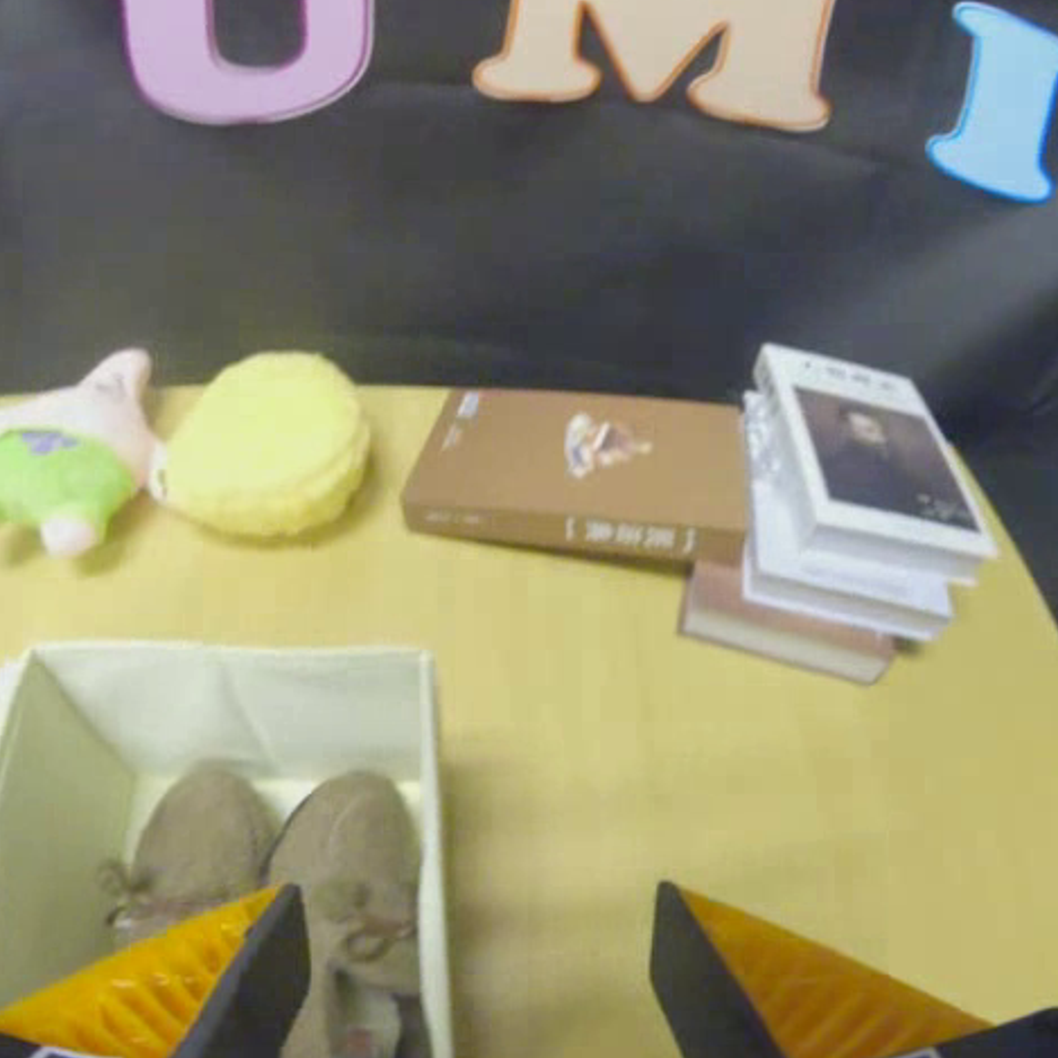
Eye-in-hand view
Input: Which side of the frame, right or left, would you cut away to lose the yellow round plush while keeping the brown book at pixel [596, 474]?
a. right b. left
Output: b
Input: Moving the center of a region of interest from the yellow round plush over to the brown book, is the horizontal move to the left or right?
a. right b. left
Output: a
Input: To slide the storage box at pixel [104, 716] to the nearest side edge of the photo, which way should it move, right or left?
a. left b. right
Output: a
